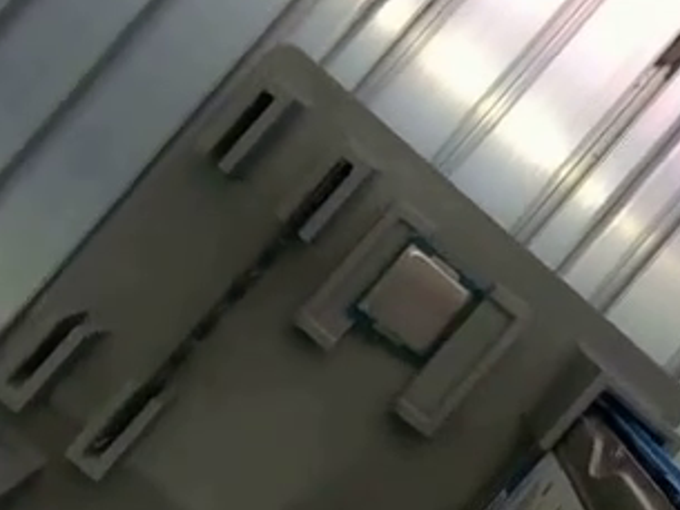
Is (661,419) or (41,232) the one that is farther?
(41,232)

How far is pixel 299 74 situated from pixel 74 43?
0.285 ft

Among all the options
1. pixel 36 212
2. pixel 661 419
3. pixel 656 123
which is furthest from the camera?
pixel 36 212

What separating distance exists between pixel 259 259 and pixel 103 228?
0.061 m

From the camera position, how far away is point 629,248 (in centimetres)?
32.8

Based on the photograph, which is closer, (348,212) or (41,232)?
(348,212)

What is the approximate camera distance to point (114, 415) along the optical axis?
316mm

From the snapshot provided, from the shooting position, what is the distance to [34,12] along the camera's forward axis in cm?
34.3

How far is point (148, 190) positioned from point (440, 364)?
0.125 m

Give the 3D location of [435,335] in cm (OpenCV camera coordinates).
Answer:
(3.5, 2.9, 32.2)

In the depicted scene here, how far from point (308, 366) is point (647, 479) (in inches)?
5.69

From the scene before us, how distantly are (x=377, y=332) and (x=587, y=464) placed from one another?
9.7cm

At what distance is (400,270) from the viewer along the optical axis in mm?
316

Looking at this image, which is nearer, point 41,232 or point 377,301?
point 377,301

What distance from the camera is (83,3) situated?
341 mm

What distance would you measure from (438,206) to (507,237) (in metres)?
0.028

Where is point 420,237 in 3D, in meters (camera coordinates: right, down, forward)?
(0.029, -0.007, 0.316)

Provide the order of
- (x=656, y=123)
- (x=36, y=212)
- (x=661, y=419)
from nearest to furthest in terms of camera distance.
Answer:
(x=661, y=419) < (x=656, y=123) < (x=36, y=212)

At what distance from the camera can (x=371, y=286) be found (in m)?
0.319

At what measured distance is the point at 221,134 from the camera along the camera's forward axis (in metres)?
0.309

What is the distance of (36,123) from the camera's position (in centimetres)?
34.5

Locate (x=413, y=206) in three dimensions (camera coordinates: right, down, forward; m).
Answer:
(0.027, -0.018, 0.324)

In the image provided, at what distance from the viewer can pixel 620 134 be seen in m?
0.326
